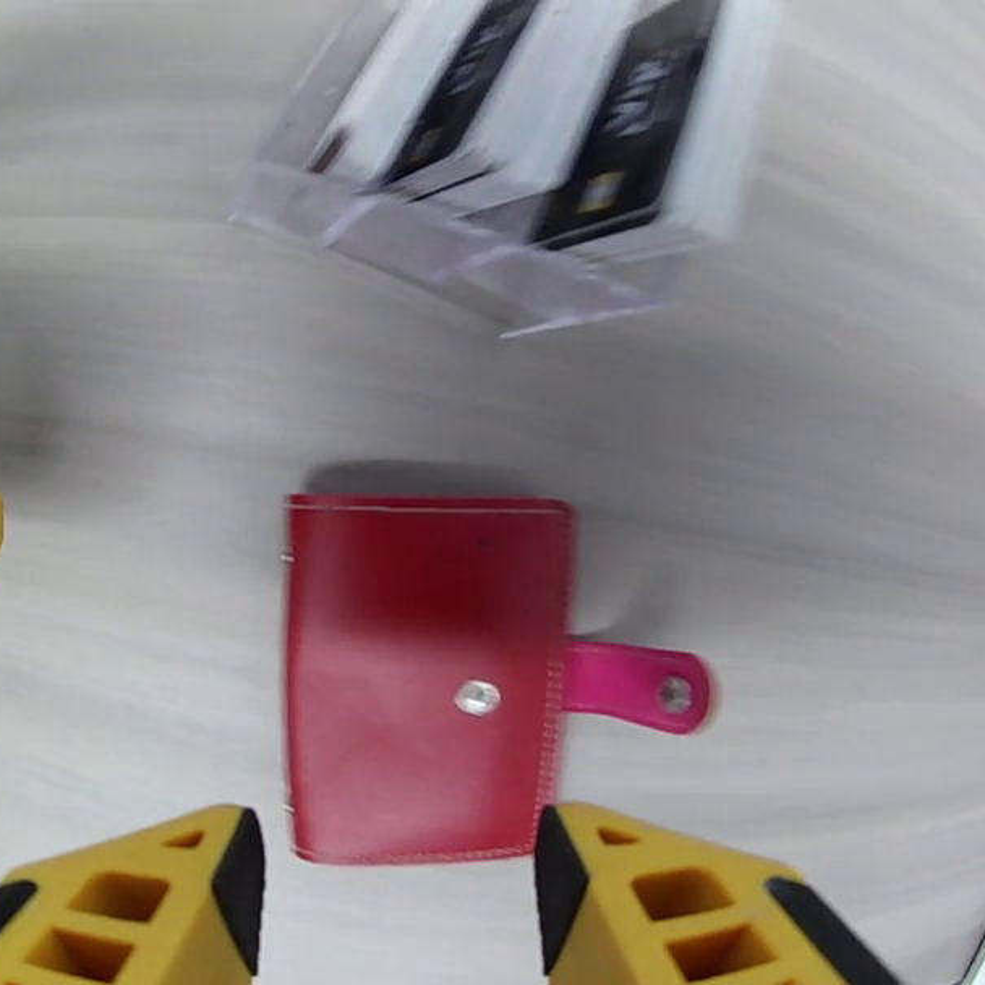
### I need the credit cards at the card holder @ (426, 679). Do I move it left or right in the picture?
left

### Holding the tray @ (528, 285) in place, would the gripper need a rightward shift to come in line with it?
yes

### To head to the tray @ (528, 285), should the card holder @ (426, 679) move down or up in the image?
up

